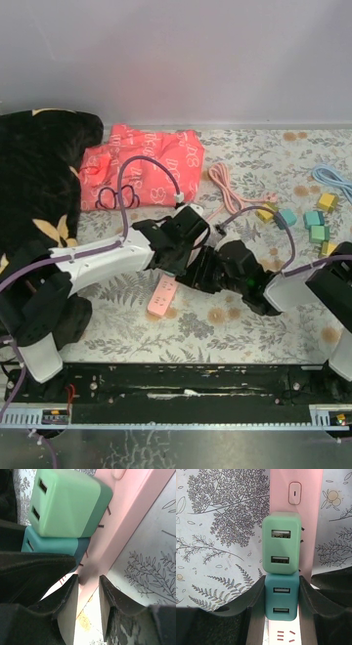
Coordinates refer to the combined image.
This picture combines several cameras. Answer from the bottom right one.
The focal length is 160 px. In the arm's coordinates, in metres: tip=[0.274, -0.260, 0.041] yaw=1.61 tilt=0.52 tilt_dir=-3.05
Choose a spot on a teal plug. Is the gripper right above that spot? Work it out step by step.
Teal plug: pixel (282, 601)
Where the gripper would land: (283, 578)
Error right in the image ≈ 0.001 m
Error up in the image ≈ -0.002 m
Image right, in the arm's axes = (cos(yaw), sin(yaw)) = (cos(1.61), sin(1.61)) = (-0.039, 0.999)
Image up, in the arm's axes = (-sin(yaw), cos(yaw)) = (-0.999, -0.039)
Move = error right × image right + error up × image up = 0.001 × (-0.039, 0.999) + (-0.002) × (-0.999, -0.039) = (0.002, 0.001) m
New position = tip + move = (0.274, -0.260) + (0.002, 0.001) = (0.276, -0.259) m
Distance to move = √(0.002² + 0.001²) = 0.002 m
Lined up (within 0.02 m)? 0.002 < 0.02, so yes
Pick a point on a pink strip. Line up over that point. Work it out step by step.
Pink strip: pixel (311, 524)
Where the gripper would land: (283, 578)
Error right in the image ≈ 0.025 m
Error up in the image ≈ 0.049 m
Image right, in the arm's axes = (cos(yaw), sin(yaw)) = (cos(1.61), sin(1.61)) = (-0.039, 0.999)
Image up, in the arm's axes = (-sin(yaw), cos(yaw)) = (-0.999, -0.039)
Move = error right × image right + error up × image up = 0.025 × (-0.039, 0.999) + 0.049 × (-0.999, -0.039) = (-0.050, 0.023) m
New position = tip + move = (0.274, -0.260) + (-0.050, 0.023) = (0.224, -0.237) m
Distance to move = √((-0.050)² + 0.023²) = 0.055 m
Lined up already (within 0.02 m)? 0.055 ≥ 0.02, so no
